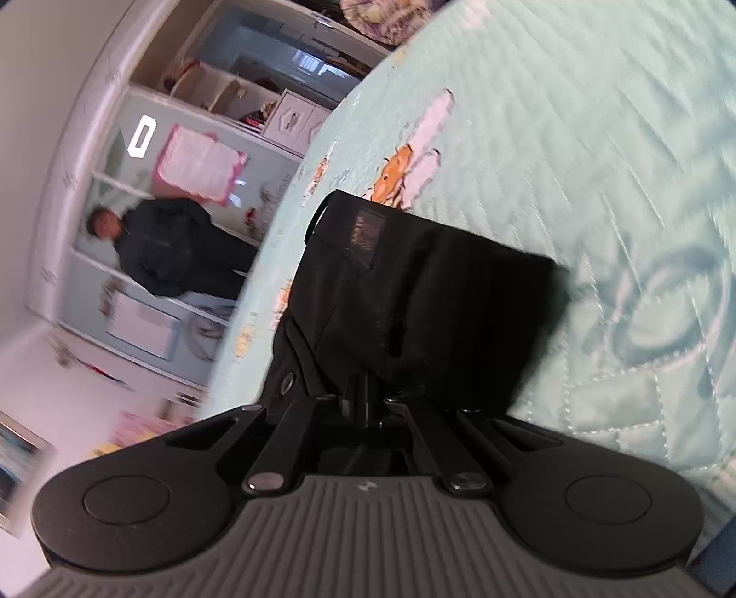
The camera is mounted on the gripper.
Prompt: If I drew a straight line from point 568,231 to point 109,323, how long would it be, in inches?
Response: 119.8 inches.

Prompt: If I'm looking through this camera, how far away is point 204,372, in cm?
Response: 256.3 centimeters.

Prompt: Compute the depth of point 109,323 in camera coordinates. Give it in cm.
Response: 218.8 centimeters.

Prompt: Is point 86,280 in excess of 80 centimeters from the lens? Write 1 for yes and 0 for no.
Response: 1

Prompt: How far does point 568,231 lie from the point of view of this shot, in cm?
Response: 13.5 centimeters.

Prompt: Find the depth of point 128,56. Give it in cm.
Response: 148.0 centimeters.

